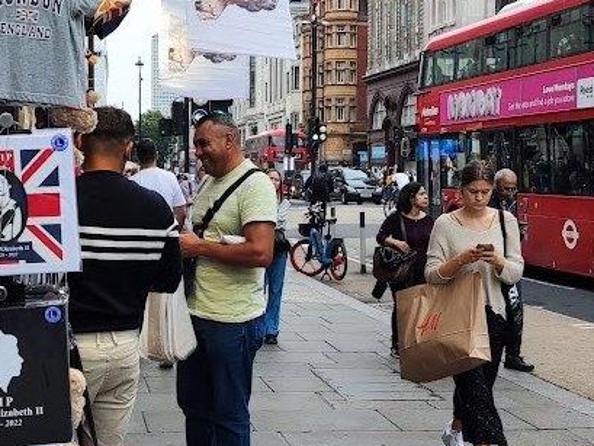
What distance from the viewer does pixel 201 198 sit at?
560cm

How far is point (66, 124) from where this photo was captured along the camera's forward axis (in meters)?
4.51

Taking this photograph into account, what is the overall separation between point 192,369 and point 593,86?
42.3ft

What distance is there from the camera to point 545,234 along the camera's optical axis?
19.1 metres

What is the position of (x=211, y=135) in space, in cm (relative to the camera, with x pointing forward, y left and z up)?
(541, 39, 39)

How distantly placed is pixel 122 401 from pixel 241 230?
111 cm

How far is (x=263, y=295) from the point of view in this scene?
5.59 metres

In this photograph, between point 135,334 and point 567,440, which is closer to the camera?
point 135,334

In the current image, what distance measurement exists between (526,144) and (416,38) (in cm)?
5639

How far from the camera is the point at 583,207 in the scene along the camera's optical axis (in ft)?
58.6

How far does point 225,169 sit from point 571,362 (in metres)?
6.37

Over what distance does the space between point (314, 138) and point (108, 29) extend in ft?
105

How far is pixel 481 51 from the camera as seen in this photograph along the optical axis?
70.9 ft

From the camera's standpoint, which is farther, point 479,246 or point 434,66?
point 434,66

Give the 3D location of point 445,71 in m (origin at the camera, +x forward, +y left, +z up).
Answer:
(23.46, -2.86, 2.91)

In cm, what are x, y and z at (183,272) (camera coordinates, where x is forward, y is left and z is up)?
(545, 52, -22)

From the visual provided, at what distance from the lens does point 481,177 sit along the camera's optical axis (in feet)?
21.1

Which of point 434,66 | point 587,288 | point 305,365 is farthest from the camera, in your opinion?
point 434,66

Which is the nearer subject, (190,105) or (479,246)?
(479,246)

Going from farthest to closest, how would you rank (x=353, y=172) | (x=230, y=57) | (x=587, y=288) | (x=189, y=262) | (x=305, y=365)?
1. (x=353, y=172)
2. (x=587, y=288)
3. (x=230, y=57)
4. (x=305, y=365)
5. (x=189, y=262)

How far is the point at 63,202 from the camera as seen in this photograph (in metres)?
3.68

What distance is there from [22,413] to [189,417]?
7.23 feet

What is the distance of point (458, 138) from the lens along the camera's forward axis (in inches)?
892
